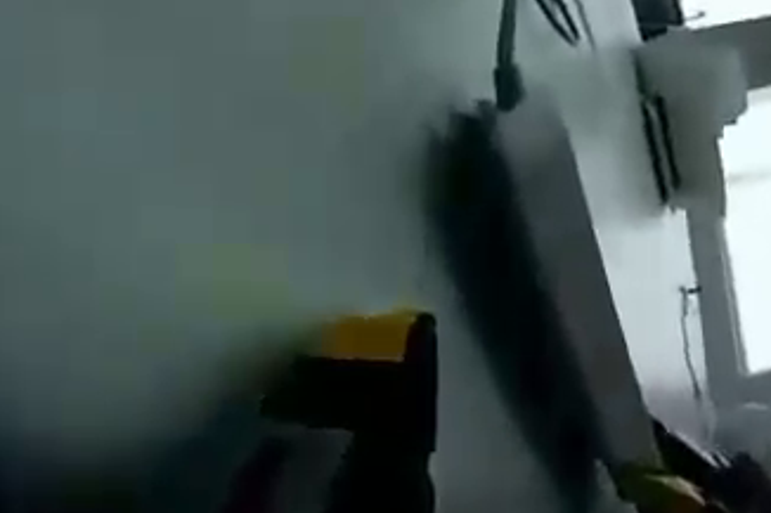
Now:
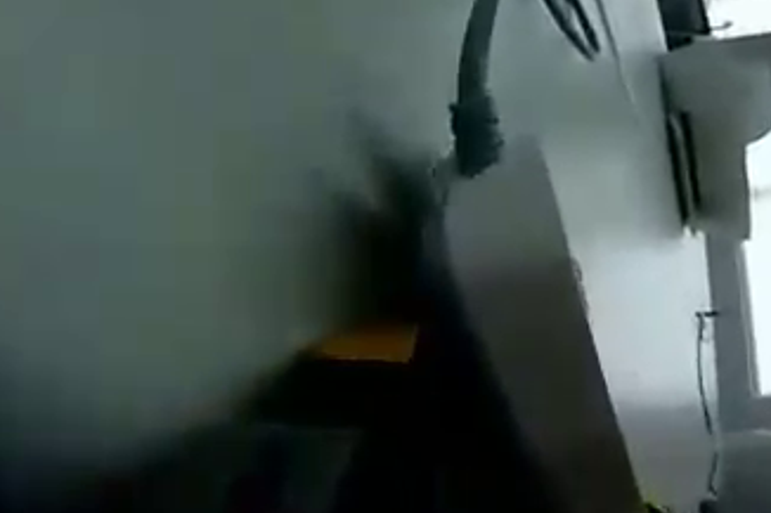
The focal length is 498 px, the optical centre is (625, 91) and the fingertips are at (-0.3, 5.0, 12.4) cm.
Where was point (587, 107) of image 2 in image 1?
[571, 94]
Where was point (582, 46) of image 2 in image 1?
[569, 39]
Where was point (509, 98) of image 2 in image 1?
[519, 78]
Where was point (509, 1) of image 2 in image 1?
[518, 7]
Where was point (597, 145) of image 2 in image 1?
[581, 129]
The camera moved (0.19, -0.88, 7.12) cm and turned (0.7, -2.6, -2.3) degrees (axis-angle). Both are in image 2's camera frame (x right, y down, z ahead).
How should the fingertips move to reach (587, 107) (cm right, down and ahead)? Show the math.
Match in image 1: (571, 94)
Lens distortion: too large to triangulate
Depth by eye ≈ 35.2 cm
Right of the camera = (x − centre x) × depth ÷ focal length = (587 − 625) × 35.2 ÷ 498 = -2.7 cm
Down from the camera = (y − centre y) × depth ÷ focal length = (107 − 91) × 35.2 ÷ 498 = 1.1 cm
Offset = (right, down, depth) − fingertips = (-2.7, 1.1, 35.2) − (-0.3, 5.0, 12.4) = (-2.4, -3.9, 22.8) cm
Is that point where the fingertips would close? no
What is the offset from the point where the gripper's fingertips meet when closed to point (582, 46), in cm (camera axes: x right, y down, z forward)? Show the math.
Match in image 1: (569, 39)
Lens distortion: too large to triangulate
Depth by eye ≈ 33.1 cm
Right of the camera = (x − centre x) × depth ÷ focal length = (582 − 625) × 33.1 ÷ 498 = -2.9 cm
Down from the camera = (y − centre y) × depth ÷ focal length = (46 − 91) × 33.1 ÷ 498 = -3.0 cm
Offset = (right, down, depth) − fingertips = (-2.9, -3.0, 33.1) − (-0.3, 5.0, 12.4) = (-2.6, -8.0, 20.7) cm
Is that point where the fingertips would close? no
